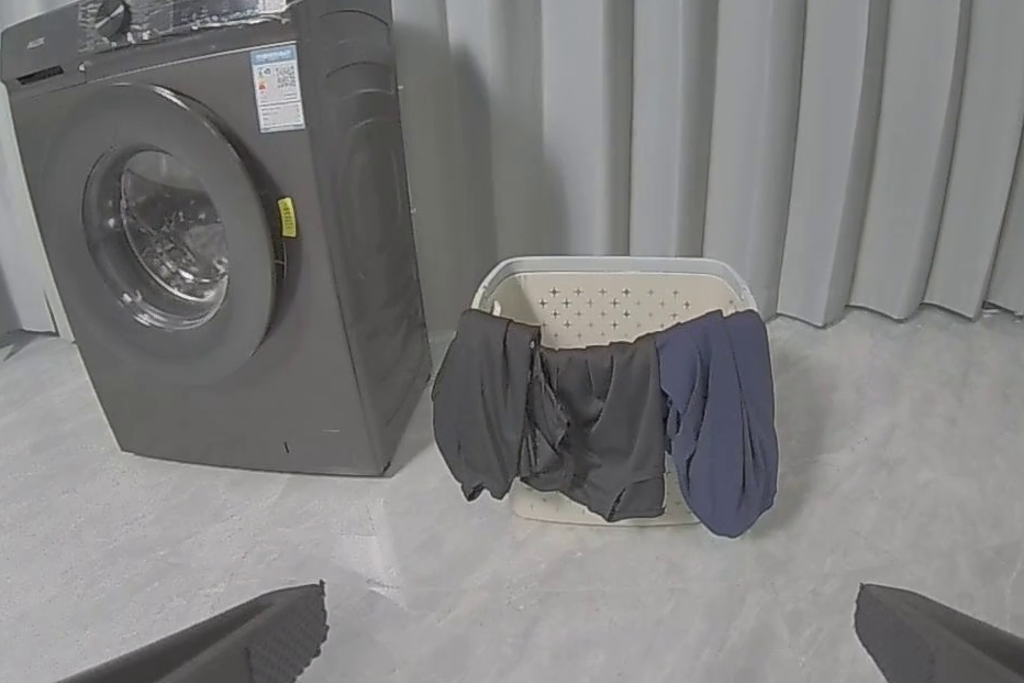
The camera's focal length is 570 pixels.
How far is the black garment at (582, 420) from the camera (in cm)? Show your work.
Real size ≈ 30.4 cm
Opposite edges: (433, 398), (663, 433)
Size in pixels = √((663 - 433)² + (433 - 398)²) = 233 px
Depth = focal length · real size / size in pixels = 570 · 30.4 / 233 = 74.4 cm
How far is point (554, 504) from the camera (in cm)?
83.6
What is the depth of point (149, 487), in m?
0.898
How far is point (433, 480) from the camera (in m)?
0.959
